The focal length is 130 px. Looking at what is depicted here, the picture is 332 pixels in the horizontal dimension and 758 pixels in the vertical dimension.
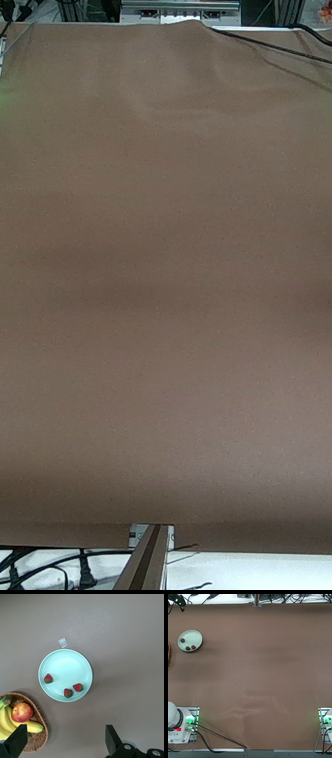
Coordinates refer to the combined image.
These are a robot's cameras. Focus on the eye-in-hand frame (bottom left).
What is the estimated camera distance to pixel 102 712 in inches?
20.89

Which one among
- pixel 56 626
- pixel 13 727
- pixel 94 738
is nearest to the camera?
pixel 56 626

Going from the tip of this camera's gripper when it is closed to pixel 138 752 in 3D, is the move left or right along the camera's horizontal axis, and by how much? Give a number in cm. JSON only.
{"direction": "right", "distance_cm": 6.3}

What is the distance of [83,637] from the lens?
18.55 inches

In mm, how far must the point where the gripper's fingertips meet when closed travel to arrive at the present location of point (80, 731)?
425

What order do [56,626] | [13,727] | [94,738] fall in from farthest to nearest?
[94,738], [13,727], [56,626]

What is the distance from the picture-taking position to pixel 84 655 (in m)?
0.485

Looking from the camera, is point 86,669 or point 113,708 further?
point 113,708

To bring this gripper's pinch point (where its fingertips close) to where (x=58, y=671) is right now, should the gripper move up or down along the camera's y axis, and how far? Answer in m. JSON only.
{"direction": "up", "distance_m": 0.083}

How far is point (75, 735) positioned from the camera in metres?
0.557

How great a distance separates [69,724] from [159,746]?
1.249 ft

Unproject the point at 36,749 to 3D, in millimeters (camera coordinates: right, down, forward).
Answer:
(-195, 317, 549)

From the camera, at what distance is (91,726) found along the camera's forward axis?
546 millimetres

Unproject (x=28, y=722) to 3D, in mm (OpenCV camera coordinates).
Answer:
(-212, 187, 511)

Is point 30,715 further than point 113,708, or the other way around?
point 113,708

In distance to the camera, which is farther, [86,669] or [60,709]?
[60,709]

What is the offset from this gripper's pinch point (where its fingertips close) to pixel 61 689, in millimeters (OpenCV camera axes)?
(-61, -11, 344)

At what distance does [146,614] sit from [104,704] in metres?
0.347

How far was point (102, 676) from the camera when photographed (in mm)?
499

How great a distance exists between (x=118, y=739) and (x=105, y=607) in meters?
0.438

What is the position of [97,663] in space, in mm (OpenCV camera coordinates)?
(56, -44, 490)

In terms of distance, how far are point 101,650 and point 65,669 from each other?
0.149 m

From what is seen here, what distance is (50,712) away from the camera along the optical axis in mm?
538

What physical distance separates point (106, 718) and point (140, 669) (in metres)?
0.234

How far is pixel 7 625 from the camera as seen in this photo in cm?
46.7

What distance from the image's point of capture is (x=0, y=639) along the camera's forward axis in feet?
1.569

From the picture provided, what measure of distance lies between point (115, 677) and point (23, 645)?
361 millimetres
